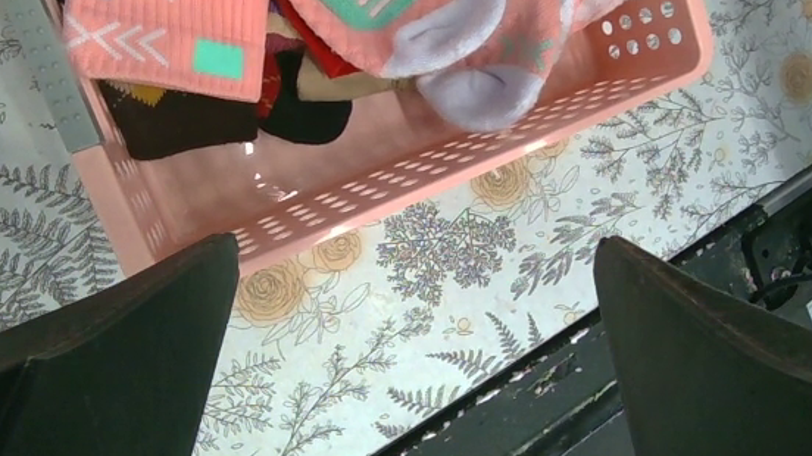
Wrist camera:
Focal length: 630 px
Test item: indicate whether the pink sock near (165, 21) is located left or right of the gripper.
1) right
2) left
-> 2
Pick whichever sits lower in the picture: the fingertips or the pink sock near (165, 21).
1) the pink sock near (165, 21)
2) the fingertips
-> 2
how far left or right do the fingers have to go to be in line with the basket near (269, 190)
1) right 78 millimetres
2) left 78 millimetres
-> 2
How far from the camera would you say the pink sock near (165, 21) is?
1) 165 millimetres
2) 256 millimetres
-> 2
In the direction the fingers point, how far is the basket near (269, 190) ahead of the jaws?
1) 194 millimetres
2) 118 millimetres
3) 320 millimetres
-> 2
